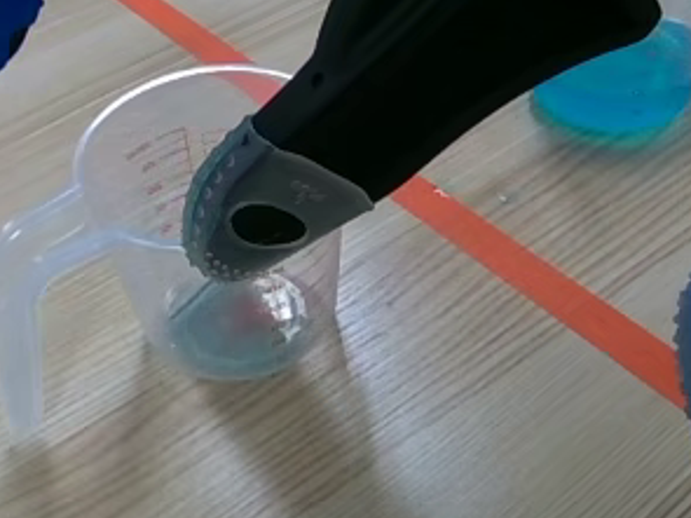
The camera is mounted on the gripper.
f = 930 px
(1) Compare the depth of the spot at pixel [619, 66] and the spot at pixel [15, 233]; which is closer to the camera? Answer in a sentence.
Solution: Weighing the spot at pixel [619, 66] against the spot at pixel [15, 233] for camera distance, the nearer is the spot at pixel [15, 233].
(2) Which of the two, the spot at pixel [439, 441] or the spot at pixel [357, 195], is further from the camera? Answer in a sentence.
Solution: Looking at the spot at pixel [439, 441] and the spot at pixel [357, 195], the one further back is the spot at pixel [439, 441].
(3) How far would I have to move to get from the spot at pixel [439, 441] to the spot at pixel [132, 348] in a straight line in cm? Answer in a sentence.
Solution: The 3D distance between the spot at pixel [439, 441] and the spot at pixel [132, 348] comes to 12.4 cm.
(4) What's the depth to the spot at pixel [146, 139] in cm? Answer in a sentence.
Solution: Measured from the camera, the spot at pixel [146, 139] is 33.7 cm away.
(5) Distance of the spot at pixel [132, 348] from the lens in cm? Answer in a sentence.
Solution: The spot at pixel [132, 348] appears at a camera distance of 35.7 cm.
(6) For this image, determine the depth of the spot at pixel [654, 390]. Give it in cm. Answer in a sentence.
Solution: From the lens, the spot at pixel [654, 390] is about 33.7 cm away.
